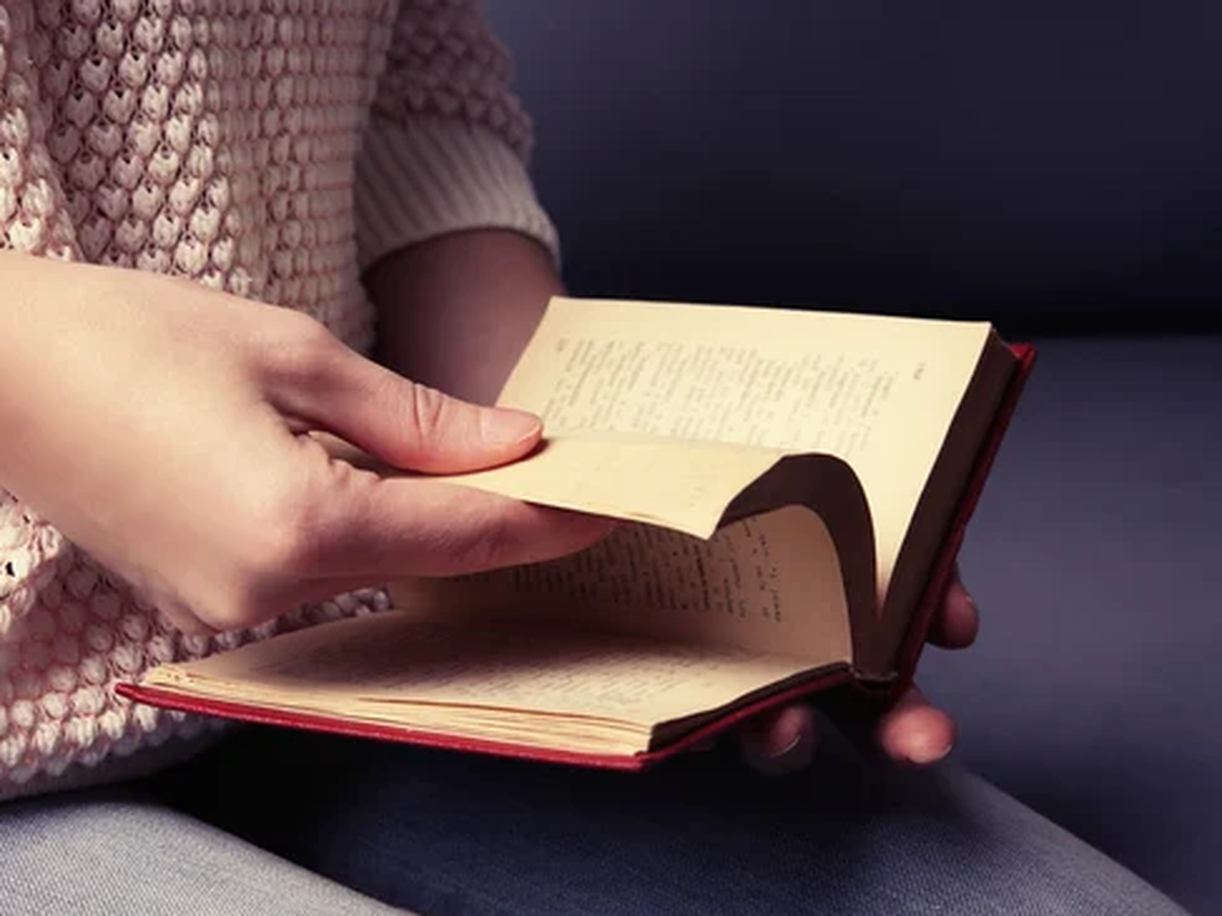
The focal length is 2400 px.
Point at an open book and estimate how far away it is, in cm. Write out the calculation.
Location: (701, 548)
Edges: (136, 698), (1032, 360)
Span in the image = √((1032 - 136)² + (698 - 360)²) = 958 px
Physical span ≈ 22.0 cm
Depth = focal length × physical span / span in the image = 2400 × 22.0 / 958 = 55.1 cm
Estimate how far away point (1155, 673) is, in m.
0.757
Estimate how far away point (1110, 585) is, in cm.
80.6
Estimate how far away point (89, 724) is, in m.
0.554
